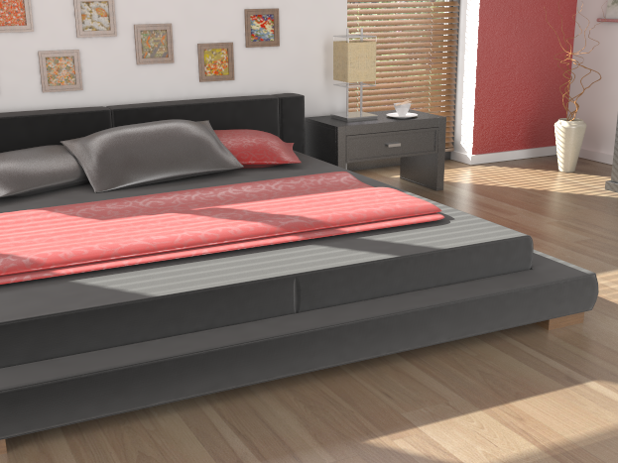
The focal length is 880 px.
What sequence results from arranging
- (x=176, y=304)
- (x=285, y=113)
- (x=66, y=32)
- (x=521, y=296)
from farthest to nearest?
(x=285, y=113), (x=66, y=32), (x=521, y=296), (x=176, y=304)

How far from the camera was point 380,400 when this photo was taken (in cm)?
254

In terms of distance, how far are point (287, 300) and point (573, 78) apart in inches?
160

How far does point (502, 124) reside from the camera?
5918 mm

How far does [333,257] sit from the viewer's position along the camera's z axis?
285cm

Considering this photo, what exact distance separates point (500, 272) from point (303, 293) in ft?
2.51

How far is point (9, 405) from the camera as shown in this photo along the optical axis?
221 centimetres

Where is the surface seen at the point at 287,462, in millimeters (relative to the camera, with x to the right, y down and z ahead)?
(-55, 586, 2202)

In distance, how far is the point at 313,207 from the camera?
10.8 ft

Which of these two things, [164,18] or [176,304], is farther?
[164,18]

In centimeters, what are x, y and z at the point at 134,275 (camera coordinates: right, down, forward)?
(-54, 13, 270)

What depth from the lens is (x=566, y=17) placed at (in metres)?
5.94

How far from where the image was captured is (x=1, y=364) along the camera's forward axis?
234 centimetres

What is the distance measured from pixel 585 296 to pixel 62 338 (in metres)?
1.76

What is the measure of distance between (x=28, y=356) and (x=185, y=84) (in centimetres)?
266

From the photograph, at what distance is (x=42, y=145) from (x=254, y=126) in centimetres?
112

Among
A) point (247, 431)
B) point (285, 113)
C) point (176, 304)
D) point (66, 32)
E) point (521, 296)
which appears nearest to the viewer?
point (247, 431)

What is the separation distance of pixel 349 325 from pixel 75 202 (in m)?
1.52

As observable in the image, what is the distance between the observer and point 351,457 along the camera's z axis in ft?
7.29

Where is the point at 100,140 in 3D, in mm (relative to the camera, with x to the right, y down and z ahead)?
(-928, -405, 3954)

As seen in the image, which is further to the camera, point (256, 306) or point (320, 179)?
point (320, 179)

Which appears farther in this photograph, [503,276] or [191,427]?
[503,276]

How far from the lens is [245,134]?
14.3ft
